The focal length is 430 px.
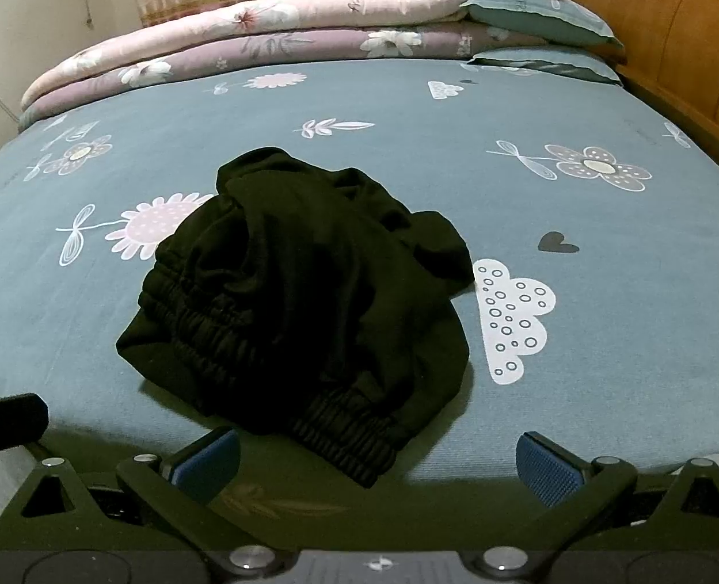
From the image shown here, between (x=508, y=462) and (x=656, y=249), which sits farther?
(x=656, y=249)

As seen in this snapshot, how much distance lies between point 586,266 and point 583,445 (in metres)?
0.187

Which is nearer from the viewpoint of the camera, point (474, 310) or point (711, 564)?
point (711, 564)

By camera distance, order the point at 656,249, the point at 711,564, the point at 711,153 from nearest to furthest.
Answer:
1. the point at 711,564
2. the point at 656,249
3. the point at 711,153

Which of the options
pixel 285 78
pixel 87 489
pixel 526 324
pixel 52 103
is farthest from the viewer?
pixel 52 103

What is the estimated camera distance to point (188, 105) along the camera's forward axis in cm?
83.4

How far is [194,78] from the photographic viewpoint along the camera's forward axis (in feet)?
3.644

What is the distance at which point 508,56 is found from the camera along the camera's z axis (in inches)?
37.37

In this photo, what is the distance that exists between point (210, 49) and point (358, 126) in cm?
77.6

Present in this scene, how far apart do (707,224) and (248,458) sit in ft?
1.883

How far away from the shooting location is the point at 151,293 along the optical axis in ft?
0.965

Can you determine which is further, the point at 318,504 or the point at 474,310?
the point at 474,310

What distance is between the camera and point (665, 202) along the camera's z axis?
0.445m

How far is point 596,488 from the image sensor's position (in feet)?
0.233

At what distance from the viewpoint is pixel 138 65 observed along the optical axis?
1100 millimetres

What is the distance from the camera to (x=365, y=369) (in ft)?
0.868

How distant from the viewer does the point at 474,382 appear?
0.276m

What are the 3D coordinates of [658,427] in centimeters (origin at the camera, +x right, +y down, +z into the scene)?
(20.6, 8.8, 23.1)

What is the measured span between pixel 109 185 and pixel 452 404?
1.933ft

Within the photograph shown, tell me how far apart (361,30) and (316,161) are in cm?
73.2

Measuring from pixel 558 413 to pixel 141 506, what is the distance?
0.834ft

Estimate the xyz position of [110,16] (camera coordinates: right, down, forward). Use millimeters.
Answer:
(-1615, -1824, 1995)

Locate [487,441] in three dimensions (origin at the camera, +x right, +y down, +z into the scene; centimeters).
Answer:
(7.9, 9.1, 24.4)
